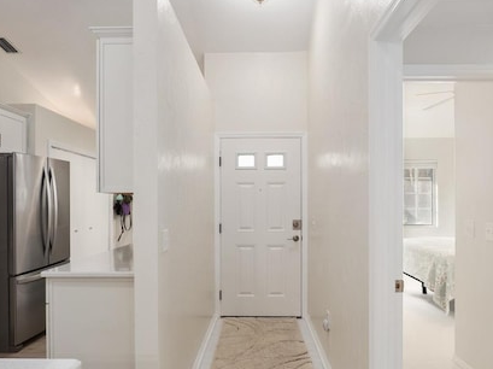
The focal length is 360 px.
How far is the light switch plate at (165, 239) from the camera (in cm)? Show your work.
Opposite edges: (165, 228), (165, 251)
Real size ≈ 12.3 cm
Apparent size = 251 - 228 = 23 px
Distance = focal length · real size / apparent size = 360 · 12.3 / 23 = 192.5 cm
